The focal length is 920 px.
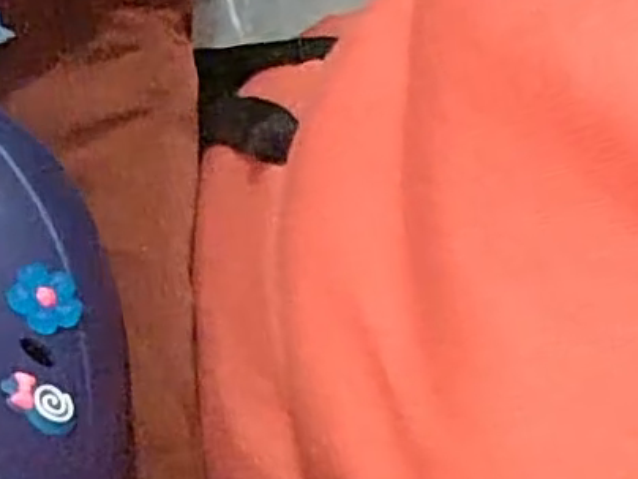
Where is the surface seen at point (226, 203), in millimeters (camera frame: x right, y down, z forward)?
(-41, -15, 393)

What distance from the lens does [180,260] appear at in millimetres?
379

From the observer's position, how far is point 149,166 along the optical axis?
381 mm

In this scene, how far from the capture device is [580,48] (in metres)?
0.216

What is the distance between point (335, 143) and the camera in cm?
32.0

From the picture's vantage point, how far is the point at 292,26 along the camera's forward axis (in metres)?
1.190

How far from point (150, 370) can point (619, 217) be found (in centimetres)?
20.8

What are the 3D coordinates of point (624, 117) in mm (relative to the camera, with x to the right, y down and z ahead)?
(60, -24, 204)

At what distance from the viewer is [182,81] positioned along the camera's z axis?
0.398 meters

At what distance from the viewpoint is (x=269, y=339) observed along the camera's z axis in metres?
0.350

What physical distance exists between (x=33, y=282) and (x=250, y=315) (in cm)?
9.6

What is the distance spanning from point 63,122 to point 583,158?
0.748 ft

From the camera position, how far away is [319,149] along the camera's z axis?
33.2cm

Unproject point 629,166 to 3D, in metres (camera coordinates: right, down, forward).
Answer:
(0.060, -0.014, 0.201)

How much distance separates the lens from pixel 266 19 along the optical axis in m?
1.192
